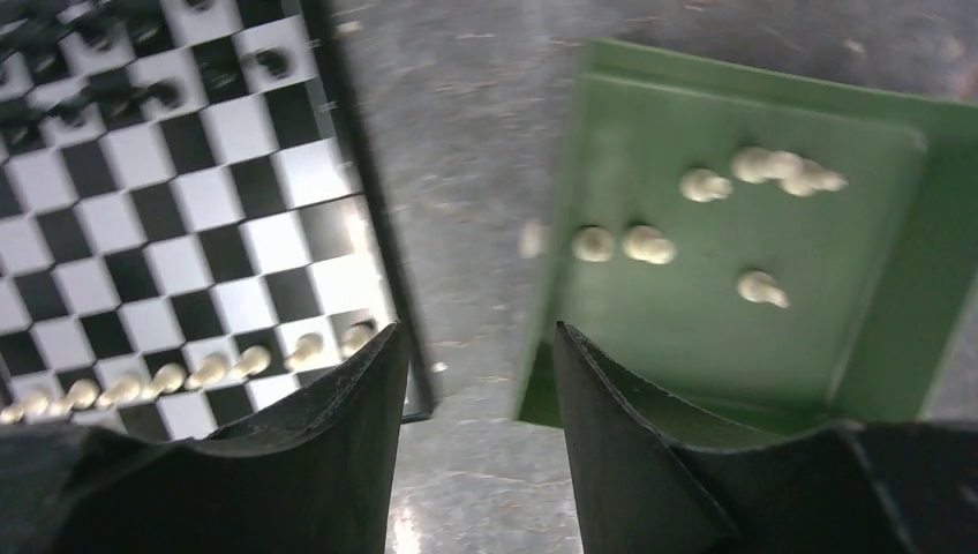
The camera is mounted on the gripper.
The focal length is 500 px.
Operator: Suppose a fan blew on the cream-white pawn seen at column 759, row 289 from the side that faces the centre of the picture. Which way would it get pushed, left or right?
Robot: right
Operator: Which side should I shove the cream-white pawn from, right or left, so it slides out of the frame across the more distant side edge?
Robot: right
